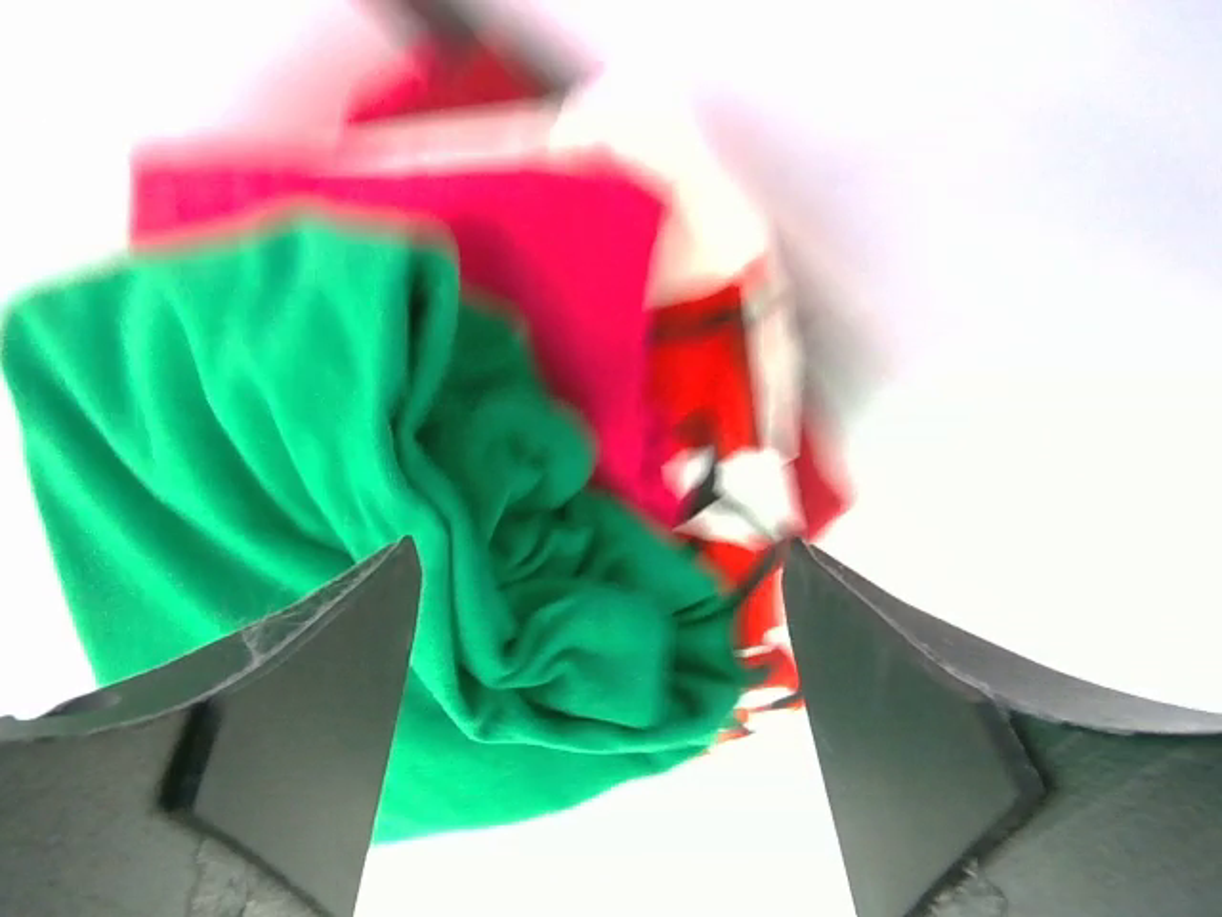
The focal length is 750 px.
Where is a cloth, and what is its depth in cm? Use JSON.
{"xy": [281, 400], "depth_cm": 18.5}
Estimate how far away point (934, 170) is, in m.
0.271
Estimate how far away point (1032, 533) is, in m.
0.284
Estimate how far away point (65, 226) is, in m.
0.295
